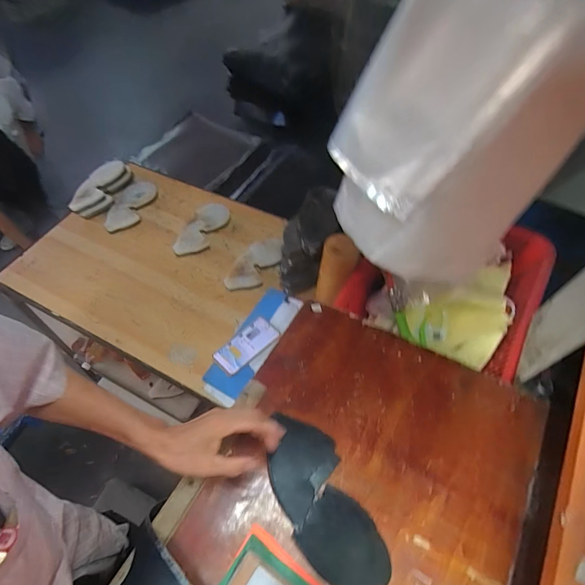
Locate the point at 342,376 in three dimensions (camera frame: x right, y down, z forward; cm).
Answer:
(8.1, 14.4, 60.4)

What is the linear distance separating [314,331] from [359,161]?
33.6 cm

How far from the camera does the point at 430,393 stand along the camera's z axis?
60.1cm

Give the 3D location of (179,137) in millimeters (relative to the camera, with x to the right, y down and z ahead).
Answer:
(-713, -936, 2313)

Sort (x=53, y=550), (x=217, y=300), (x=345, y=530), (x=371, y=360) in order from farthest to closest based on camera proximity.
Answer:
(x=217, y=300) → (x=371, y=360) → (x=345, y=530) → (x=53, y=550)

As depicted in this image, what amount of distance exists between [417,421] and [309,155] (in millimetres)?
1821

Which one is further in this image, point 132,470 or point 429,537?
point 132,470

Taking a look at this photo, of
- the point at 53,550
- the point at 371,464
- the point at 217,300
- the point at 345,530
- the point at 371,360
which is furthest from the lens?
the point at 217,300

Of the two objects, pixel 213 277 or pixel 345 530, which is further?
pixel 213 277

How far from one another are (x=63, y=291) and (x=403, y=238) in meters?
0.92

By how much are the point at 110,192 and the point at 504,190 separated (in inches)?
44.34

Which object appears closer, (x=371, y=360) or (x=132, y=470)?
(x=371, y=360)

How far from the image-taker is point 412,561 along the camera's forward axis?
1.459ft

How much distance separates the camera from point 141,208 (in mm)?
1145

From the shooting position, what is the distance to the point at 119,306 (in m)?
0.92

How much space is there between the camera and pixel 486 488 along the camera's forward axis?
1.686 ft

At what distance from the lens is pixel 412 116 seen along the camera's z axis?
0.35 m

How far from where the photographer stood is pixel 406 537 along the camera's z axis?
460mm

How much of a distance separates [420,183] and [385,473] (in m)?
0.39

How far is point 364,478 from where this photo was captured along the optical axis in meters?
0.50

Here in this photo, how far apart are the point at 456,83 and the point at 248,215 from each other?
86.1 centimetres

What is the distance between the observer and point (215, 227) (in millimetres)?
1103

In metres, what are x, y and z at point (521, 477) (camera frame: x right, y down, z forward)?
(0.327, 0.271, 0.531)
